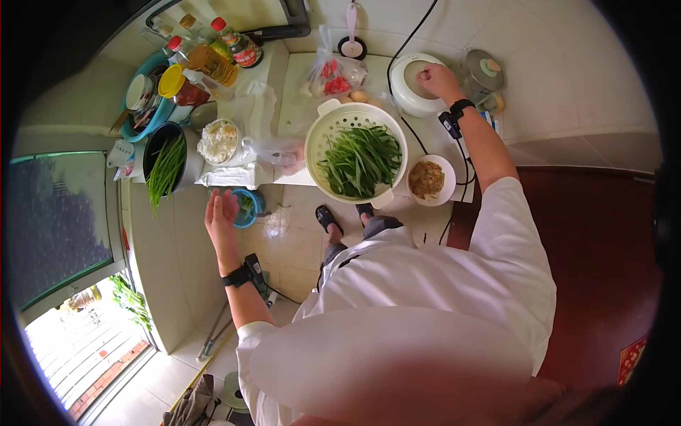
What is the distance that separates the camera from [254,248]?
1.378m

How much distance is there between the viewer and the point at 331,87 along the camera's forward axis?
529mm

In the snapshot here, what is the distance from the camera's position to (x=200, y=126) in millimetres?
499

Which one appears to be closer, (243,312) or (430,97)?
(243,312)

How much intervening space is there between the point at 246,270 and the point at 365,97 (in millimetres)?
561

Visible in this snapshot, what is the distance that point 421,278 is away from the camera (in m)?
0.290

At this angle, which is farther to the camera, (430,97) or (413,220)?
(413,220)

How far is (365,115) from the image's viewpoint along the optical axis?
59.8 cm

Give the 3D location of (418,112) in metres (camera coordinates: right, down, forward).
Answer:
(0.233, -0.295, 0.536)

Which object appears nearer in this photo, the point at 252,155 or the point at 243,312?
the point at 243,312

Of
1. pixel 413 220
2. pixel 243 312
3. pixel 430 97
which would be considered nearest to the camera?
pixel 243 312

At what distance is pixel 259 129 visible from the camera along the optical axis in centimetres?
49.7

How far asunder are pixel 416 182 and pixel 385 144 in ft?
0.461

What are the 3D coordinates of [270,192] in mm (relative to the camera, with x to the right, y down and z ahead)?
(-419, -153, 1326)

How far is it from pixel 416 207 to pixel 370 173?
0.853 m

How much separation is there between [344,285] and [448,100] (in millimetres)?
443

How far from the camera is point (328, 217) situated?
1.292 metres

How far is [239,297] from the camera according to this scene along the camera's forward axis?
0.407 meters

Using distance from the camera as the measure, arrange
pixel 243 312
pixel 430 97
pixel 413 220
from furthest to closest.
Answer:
pixel 413 220 → pixel 430 97 → pixel 243 312

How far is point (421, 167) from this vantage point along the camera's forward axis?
0.588 m

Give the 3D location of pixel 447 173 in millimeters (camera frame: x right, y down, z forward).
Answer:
(324, -126, 568)

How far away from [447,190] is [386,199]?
18.9 cm

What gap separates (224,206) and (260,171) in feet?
0.439
